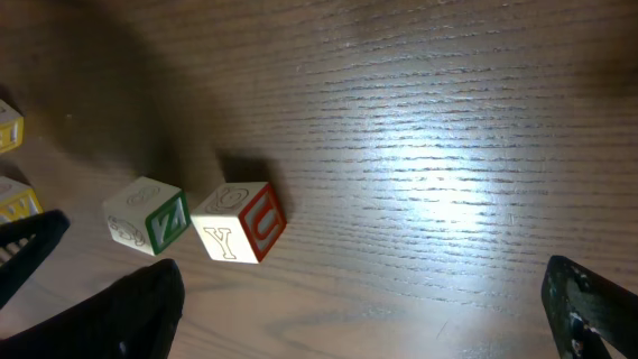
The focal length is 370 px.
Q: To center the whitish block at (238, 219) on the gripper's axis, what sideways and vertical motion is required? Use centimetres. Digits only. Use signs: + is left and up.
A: +5.3, -2.3
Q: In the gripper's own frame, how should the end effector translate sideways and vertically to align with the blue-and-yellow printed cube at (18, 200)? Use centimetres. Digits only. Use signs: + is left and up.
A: +25.1, -7.0
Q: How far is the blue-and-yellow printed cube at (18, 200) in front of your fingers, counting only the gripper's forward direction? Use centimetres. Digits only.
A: 15.6
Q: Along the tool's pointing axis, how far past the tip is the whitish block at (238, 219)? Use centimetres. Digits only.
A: 6.5
